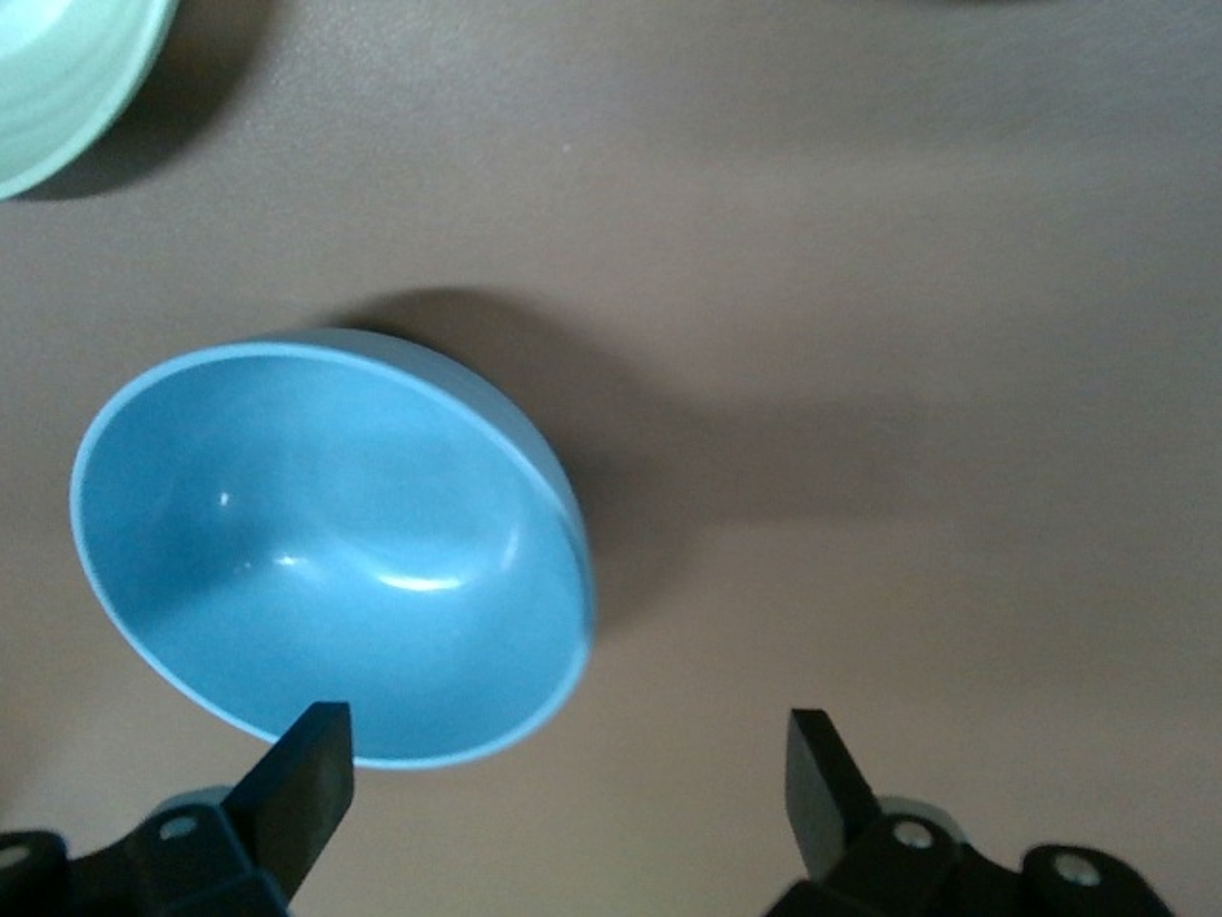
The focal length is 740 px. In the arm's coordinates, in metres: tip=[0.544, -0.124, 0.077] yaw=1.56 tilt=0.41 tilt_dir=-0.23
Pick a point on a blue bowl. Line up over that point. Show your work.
Blue bowl: at (319, 514)
Spot straight below the gripper: (589, 640)
Offset right in the image ≈ -0.091 m
Offset up in the image ≈ 0.010 m
Image right, in the arm's axes = (cos(yaw), sin(yaw)) = (cos(1.56), sin(1.56)) = (0.011, 1.000)
Image up, in the arm's axes = (-sin(yaw), cos(yaw)) = (-1.000, 0.011)
Move = offset right · image right + offset up · image up = -0.091 · (0.011, 1.000) + 0.010 · (-1.000, 0.011) = (-0.011, -0.091) m
New position = tip + move = (0.544, -0.124) + (-0.011, -0.091) = (0.533, -0.215) m
Distance to move = √((-0.011)² + (-0.091)²) = 0.092 m
Already lined up (within 0.02 m)? 0.092 ≥ 0.02, so no
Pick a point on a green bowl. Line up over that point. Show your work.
Green bowl: at (79, 58)
Spot straight below the gripper: (589, 640)
Offset right in the image ≈ -0.120 m
Offset up in the image ≈ 0.139 m
Image right, in the arm's axes = (cos(yaw), sin(yaw)) = (cos(1.56), sin(1.56)) = (0.011, 1.000)
Image up, in the arm's axes = (-sin(yaw), cos(yaw)) = (-1.000, 0.011)
Move = offset right · image right + offset up · image up = -0.120 · (0.011, 1.000) + 0.139 · (-1.000, 0.011) = (-0.140, -0.118) m
New position = tip + move = (0.544, -0.124) + (-0.140, -0.118) = (0.404, -0.242) m
Distance to move = √((-0.140)² + (-0.118)²) = 0.183 m
Already lined up (within 0.02 m)? 0.183 ≥ 0.02, so no
